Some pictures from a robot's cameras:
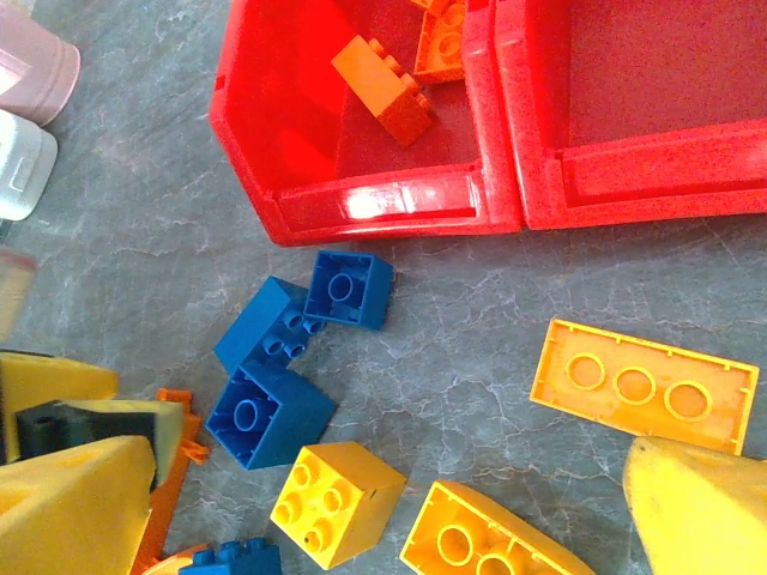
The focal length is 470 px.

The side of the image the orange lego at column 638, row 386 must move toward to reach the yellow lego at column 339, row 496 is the left.
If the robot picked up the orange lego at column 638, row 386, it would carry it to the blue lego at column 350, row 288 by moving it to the left in the frame.
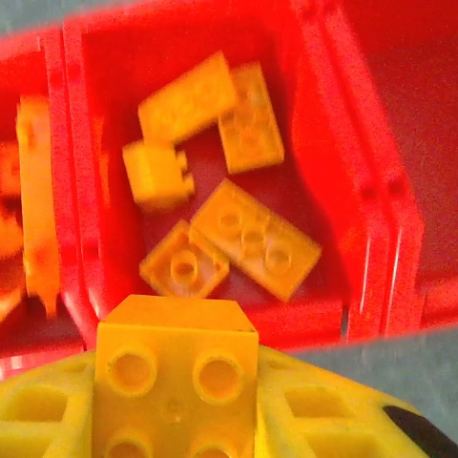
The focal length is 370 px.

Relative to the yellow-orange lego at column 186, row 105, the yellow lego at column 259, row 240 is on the right in the image.
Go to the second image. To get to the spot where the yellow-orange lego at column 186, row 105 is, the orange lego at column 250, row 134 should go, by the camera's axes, 3.6cm left, 2.0cm up and 1.0cm forward.
